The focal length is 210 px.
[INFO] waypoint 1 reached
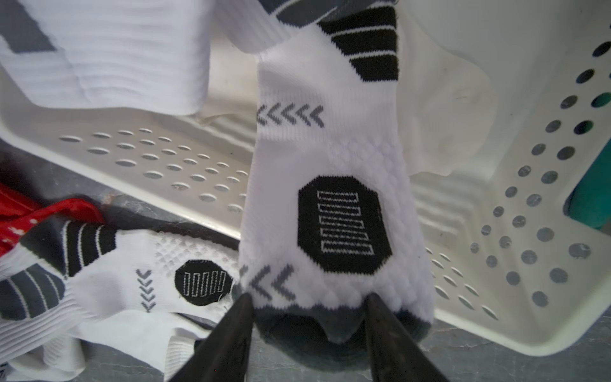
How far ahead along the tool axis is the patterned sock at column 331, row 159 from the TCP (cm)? 5.2cm
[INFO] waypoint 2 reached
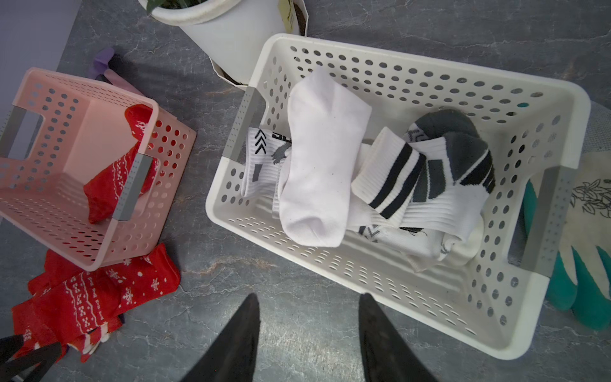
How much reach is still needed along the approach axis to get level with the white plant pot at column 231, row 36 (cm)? 20.8cm
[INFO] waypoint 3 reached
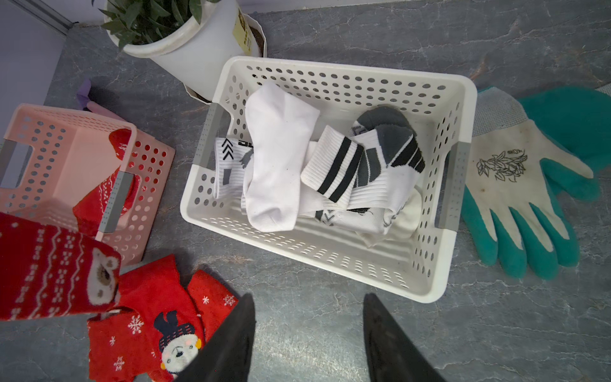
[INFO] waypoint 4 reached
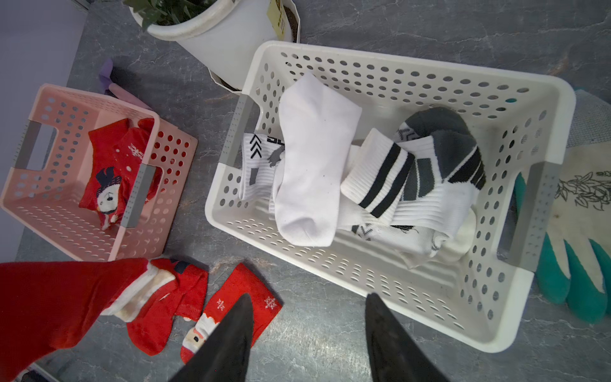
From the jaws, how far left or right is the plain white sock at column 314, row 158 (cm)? 0.6cm right
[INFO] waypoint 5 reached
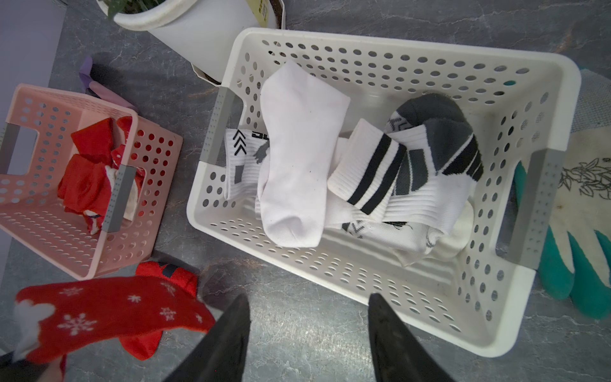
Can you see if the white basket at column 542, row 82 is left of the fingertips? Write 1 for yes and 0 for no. 0
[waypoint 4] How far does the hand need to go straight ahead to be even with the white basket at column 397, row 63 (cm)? 17.2cm
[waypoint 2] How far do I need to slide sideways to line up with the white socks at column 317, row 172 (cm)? 0.9cm right
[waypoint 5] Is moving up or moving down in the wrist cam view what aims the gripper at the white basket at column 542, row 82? up
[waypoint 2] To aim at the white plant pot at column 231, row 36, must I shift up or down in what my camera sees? up
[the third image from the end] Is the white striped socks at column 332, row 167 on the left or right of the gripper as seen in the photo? right
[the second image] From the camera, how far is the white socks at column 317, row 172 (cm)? 21.7cm
